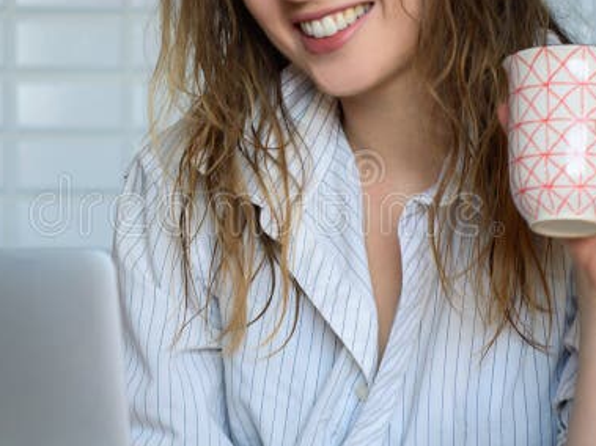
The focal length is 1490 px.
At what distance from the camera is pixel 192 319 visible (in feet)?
4.21

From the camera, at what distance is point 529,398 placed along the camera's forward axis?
125 cm

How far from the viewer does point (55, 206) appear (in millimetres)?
2352

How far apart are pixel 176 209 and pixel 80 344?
63cm

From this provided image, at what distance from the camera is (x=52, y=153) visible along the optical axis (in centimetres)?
236

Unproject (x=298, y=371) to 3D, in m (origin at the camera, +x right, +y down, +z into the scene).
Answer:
(0.00, 0.13, 1.28)

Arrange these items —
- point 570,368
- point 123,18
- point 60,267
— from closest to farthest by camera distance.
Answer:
point 60,267, point 570,368, point 123,18

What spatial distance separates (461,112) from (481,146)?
5 cm

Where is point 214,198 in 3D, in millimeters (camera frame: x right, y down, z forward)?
(-74, -22, 1325)

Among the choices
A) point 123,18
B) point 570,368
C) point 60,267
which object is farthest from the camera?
point 123,18

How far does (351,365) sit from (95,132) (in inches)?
47.3

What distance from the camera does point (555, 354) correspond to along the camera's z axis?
1.25m

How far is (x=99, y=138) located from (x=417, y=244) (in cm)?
116

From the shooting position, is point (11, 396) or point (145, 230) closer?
point (11, 396)

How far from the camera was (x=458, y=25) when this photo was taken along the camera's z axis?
1304mm

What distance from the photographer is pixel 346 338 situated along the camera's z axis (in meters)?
1.25

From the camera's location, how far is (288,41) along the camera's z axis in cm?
129

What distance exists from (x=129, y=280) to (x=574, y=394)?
0.40 metres

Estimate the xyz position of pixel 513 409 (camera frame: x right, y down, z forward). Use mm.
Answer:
(179, 155, 1247)

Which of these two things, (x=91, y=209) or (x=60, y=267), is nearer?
(x=60, y=267)

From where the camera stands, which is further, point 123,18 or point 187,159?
point 123,18

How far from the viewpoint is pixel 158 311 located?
50.3 inches

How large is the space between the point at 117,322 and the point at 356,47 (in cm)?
63
